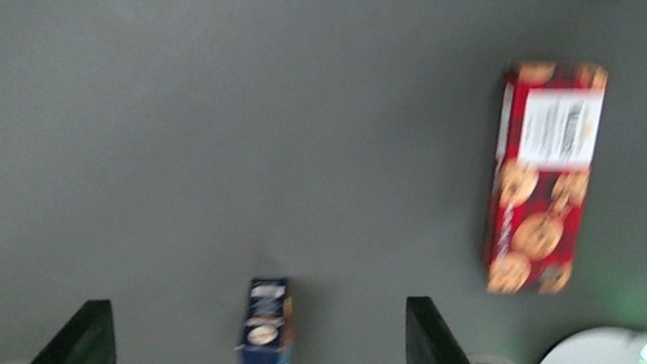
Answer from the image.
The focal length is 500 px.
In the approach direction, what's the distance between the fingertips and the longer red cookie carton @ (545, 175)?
Approx. 10 in

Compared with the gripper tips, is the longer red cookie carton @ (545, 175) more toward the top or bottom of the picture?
Top

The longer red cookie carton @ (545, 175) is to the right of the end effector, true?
Yes

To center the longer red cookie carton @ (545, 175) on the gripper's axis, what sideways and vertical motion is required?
Right 9 in and down 1 in

